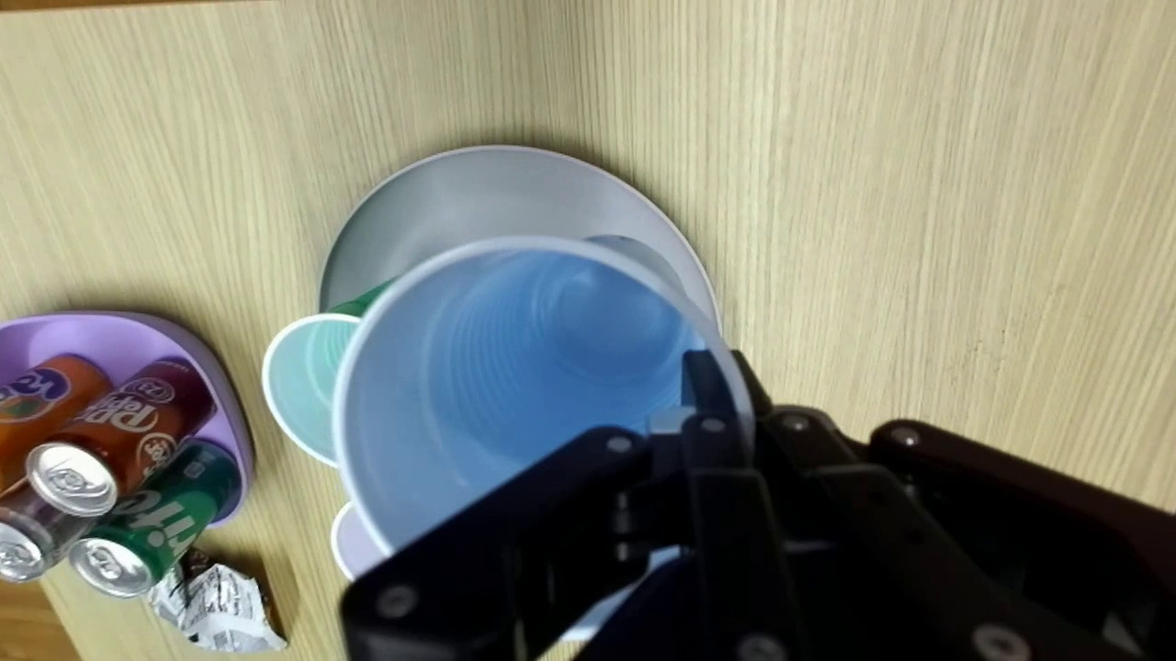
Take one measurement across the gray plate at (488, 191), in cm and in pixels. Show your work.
Real size: about 20.7 cm
Edges: (344, 226), (683, 236)
Size in the image = sqrt((683 - 344)^2 + (236 - 226)^2) = 339 px
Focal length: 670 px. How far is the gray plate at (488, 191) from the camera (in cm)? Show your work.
Distance = focal length * real size / size in the image = 670 * 20.7 / 339 = 40.9 cm
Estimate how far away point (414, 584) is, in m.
0.088
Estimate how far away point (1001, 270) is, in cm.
39.5
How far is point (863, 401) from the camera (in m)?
0.442
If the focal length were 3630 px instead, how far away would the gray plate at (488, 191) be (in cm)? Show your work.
Distance = focal length * real size / size in the image = 3630 * 20.7 / 339 = 221.7 cm
